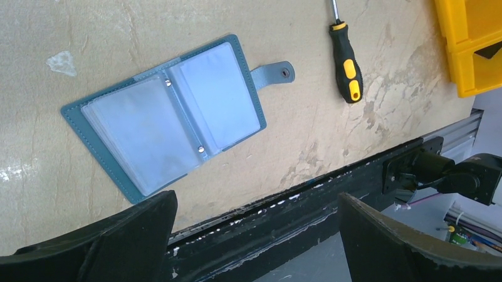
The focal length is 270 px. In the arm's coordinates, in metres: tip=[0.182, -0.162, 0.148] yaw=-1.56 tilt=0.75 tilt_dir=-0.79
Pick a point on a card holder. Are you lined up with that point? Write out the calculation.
Card holder: at (172, 116)
Where the gripper would land if lowered vertically: (182, 137)
Gap right in the picture ≈ -0.007 m
Gap up in the picture ≈ 0.021 m
Picture right, in the arm's axes = (cos(yaw), sin(yaw)) = (cos(-1.56), sin(-1.56)) = (0.011, -1.000)
Picture up, in the arm's axes = (-sin(yaw), cos(yaw)) = (1.000, 0.011)
Move = gap right * picture right + gap up * picture up = -0.007 * (0.011, -1.000) + 0.021 * (1.000, 0.011) = (0.021, 0.007) m
Goal = tip + move = (0.182, -0.162) + (0.021, 0.007) = (0.203, -0.155) m
Length of the move = sqrt(0.021^2 + 0.007^2) = 0.022 m
Lined up (within 0.02 m)? 0.022 >= 0.02, so no
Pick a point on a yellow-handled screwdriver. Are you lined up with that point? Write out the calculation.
Yellow-handled screwdriver: at (349, 81)
Where the gripper would land if lowered vertically: (182, 137)
Gap right in the picture ≈ 0.206 m
Gap up in the picture ≈ 0.044 m
Picture right, in the arm's axes = (cos(yaw), sin(yaw)) = (cos(-1.56), sin(-1.56)) = (0.011, -1.000)
Picture up, in the arm's axes = (-sin(yaw), cos(yaw)) = (1.000, 0.011)
Move = gap right * picture right + gap up * picture up = 0.206 * (0.011, -1.000) + 0.044 * (1.000, 0.011) = (0.046, -0.206) m
Goal = tip + move = (0.182, -0.162) + (0.046, -0.206) = (0.228, -0.368) m
Length of the move = sqrt(0.046^2 + (-0.206)^2) = 0.211 m
Lined up (within 0.02 m)? 0.211 >= 0.02, so no
